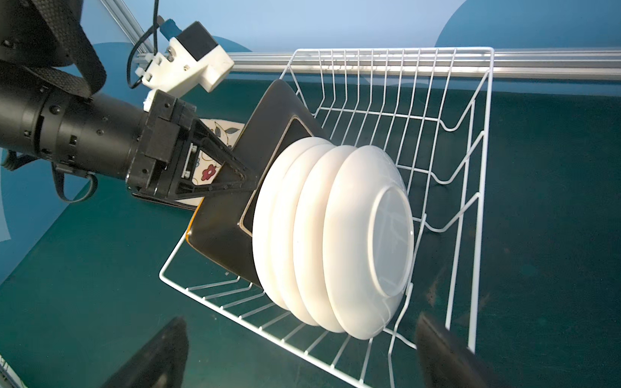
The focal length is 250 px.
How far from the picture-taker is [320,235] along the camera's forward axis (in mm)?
230

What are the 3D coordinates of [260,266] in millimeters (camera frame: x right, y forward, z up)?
(-50, 249, -66)

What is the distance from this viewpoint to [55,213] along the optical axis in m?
0.598

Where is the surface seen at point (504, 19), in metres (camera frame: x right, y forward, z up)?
(0.306, 0.408, 0.260)

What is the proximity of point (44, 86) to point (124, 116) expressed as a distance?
45 mm

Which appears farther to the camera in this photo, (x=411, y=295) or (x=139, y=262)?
(x=139, y=262)

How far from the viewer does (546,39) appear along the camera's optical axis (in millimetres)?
411

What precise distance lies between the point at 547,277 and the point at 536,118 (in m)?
0.258

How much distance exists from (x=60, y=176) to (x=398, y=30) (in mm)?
533

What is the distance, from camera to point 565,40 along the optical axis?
405 millimetres

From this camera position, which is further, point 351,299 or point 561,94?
point 561,94

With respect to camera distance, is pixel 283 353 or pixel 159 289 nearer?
pixel 283 353

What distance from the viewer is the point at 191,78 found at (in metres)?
0.214

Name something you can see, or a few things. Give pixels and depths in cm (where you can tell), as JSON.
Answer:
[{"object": "black-backed square plate", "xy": [221, 227], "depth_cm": 23.2}, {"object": "flower-patterned square plate", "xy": [208, 172]}]

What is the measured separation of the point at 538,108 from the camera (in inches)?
17.83

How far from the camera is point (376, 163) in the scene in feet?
0.902

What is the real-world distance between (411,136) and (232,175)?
35.6 centimetres

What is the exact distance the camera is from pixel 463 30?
438 mm
